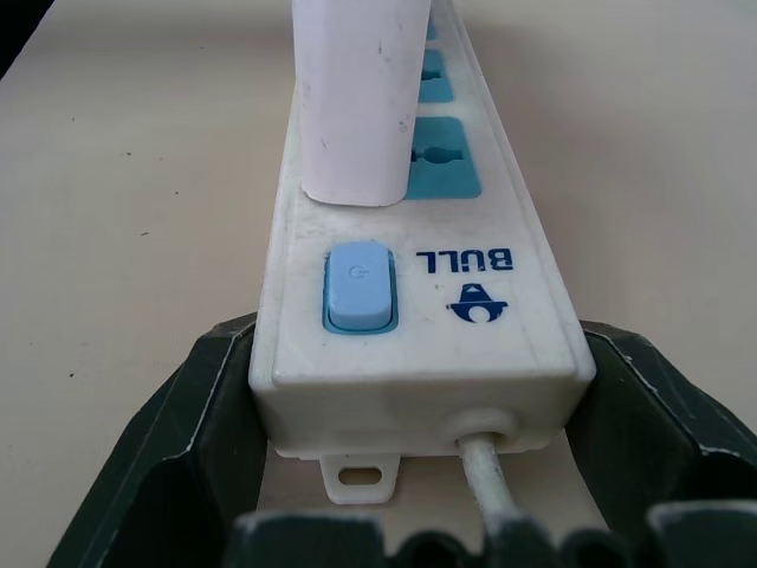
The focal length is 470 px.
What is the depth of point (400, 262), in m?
0.086
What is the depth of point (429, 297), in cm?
8.0
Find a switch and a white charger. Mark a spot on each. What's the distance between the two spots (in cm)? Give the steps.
Switch: pixel (358, 289), depth ≈ 7.8 cm
White charger: pixel (354, 108), depth ≈ 8.0 cm
Difference across the image ≈ 3.1 cm
Depth difference = 8.0 - 7.8 = 0.2 cm
Distance = √(difference across the image² + depth difference²) = √(3.1² + 0.2²) = 3.1 cm
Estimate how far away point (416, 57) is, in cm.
7.6
